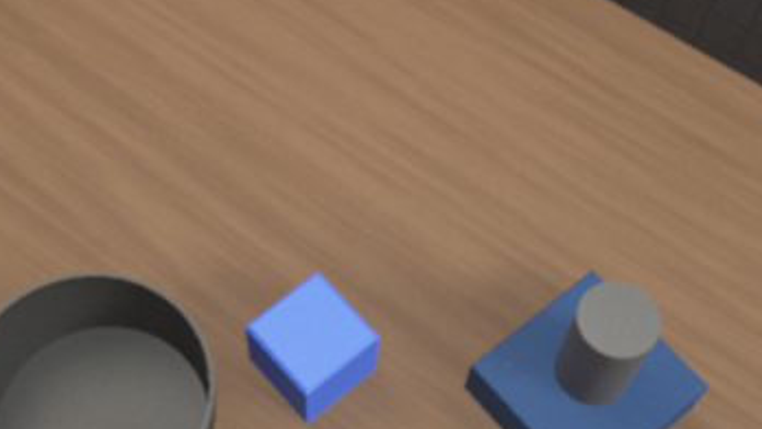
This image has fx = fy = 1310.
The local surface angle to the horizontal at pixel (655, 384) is 0 deg.
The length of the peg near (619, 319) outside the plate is 0.047 meters.
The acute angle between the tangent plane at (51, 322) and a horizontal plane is 85 deg.
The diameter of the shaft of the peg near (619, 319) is 0.027 meters.
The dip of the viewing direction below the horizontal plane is 62 deg.
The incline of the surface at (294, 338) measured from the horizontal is 0 deg.
